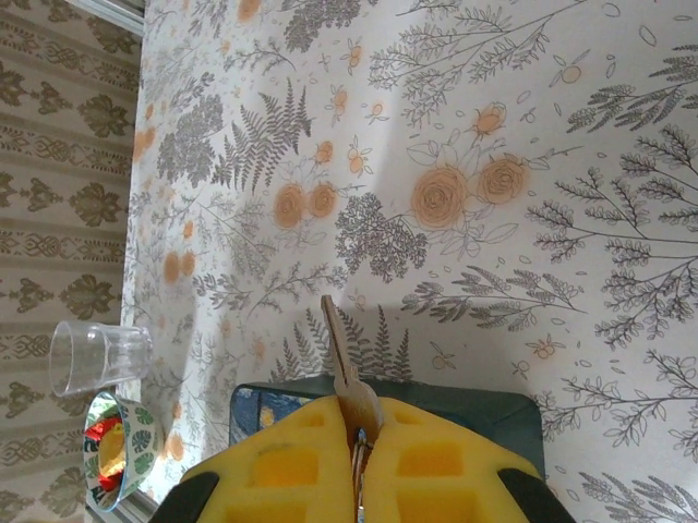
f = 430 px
Okay, how far behind the surface at column 283, row 391 does the surface at column 88, row 144 sit? Roughly is fine. Write numbers in words. four hundred two millimetres
Okay, how far behind the surface at column 194, row 122 does the surface at column 124, row 308 sit? Roughly is fine. Write numbers in words. eighty-eight millimetres
Okay, how far behind the surface at column 337, row 34 does the surface at column 127, row 32 sit? Roughly is fine. Write numbers in words. three hundred forty-five millimetres
If I'm looking through this camera, how far away is the surface at column 620, row 50? Roughly is fine. Write numbers in words. two hundred eleven millimetres
